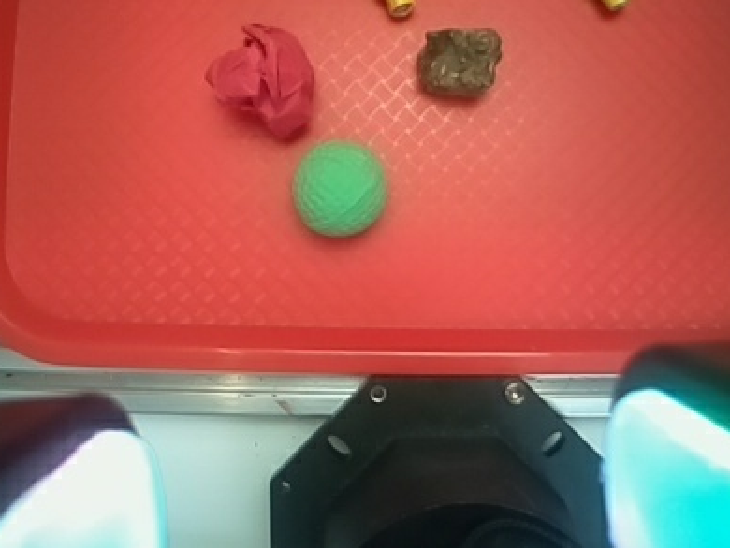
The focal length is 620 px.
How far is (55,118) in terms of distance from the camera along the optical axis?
28.1cm

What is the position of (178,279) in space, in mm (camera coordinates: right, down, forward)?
(-84, 3, 282)

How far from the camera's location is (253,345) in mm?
271

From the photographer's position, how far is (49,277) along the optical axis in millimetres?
283

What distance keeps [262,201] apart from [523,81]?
0.13m

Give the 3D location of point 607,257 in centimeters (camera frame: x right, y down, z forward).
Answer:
(11.1, -0.7, 27.8)

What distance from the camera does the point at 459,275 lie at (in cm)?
27.9

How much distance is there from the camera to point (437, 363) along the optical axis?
26.6 cm

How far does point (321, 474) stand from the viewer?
0.880ft

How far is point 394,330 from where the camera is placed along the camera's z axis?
280 mm

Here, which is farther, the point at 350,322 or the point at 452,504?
the point at 350,322

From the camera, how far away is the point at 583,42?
10.85 inches

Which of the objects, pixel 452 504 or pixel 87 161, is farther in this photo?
pixel 87 161

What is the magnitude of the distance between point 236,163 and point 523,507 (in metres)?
0.18

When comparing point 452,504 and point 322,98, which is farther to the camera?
point 322,98

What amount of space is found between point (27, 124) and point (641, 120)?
0.29 meters

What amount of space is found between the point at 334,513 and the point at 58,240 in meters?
0.17

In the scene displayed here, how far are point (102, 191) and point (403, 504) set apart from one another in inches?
7.43

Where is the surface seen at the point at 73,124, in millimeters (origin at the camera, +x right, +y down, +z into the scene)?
(-135, -68, 281)

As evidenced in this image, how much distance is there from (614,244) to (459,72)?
0.350ft

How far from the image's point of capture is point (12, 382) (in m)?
0.29
